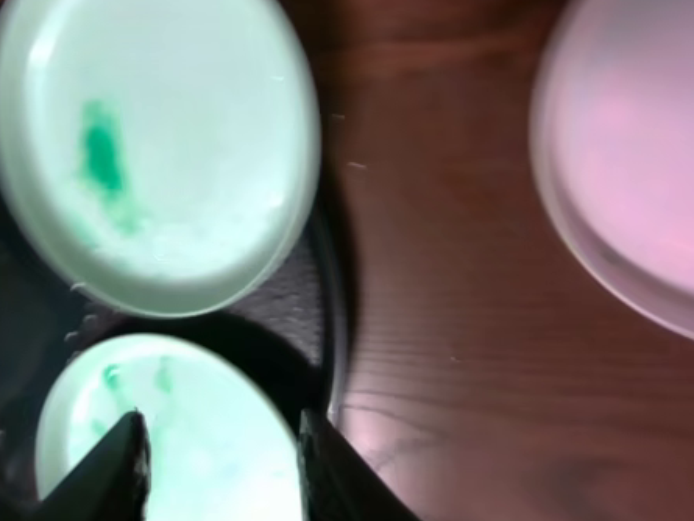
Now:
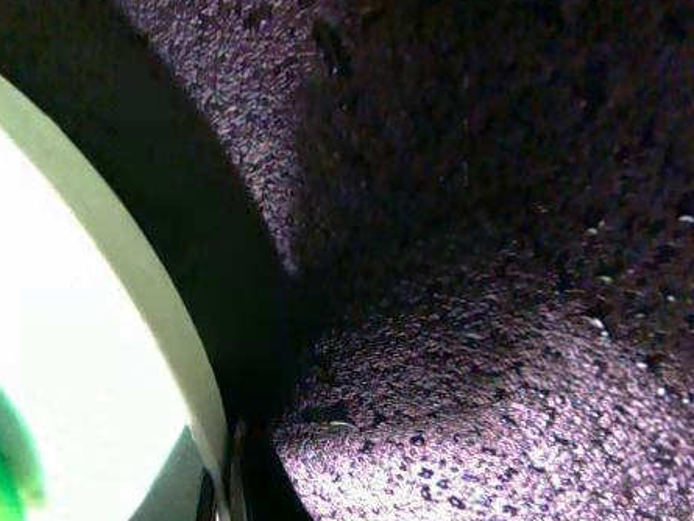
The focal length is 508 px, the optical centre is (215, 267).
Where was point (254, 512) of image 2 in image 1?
on the gripper
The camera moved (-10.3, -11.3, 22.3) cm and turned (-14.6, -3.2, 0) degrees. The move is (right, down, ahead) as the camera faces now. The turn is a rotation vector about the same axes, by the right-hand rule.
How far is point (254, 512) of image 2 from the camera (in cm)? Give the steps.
In image 1: it moves with the camera, so can't triangulate
Estimated depth ~ 6.0 cm
